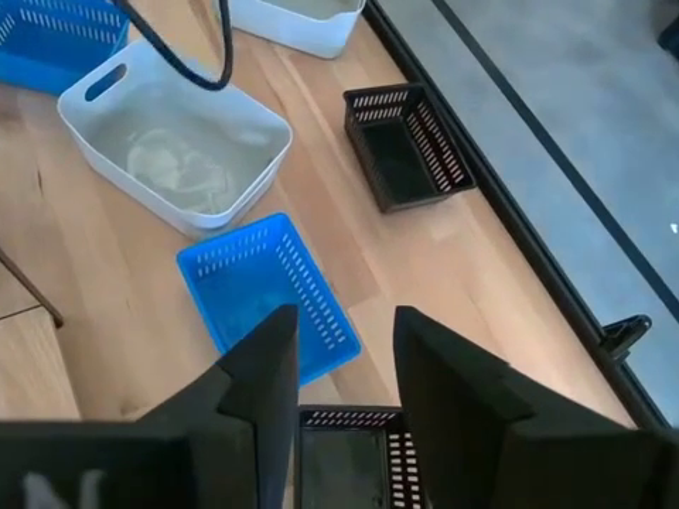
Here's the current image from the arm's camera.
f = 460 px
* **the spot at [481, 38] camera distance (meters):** 2.3
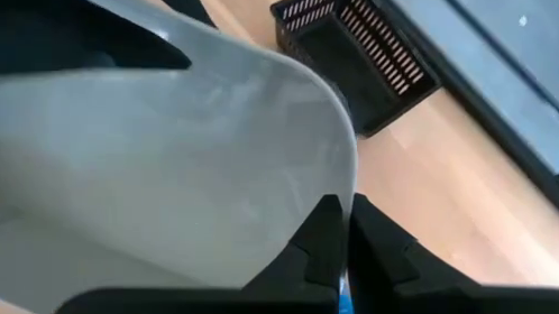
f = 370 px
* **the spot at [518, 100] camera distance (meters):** 1.5
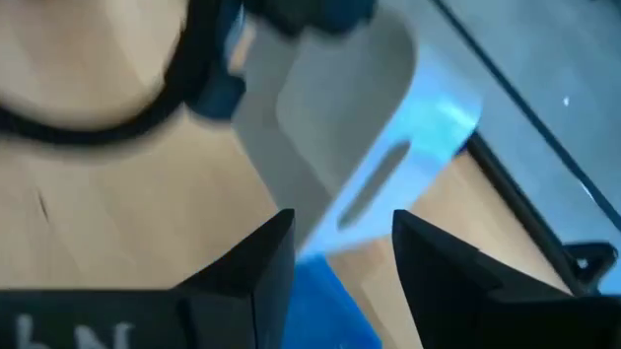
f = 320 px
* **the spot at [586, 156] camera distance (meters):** 1.8
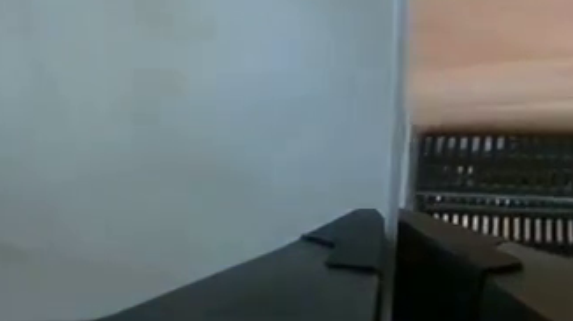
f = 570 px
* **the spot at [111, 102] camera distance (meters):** 0.2
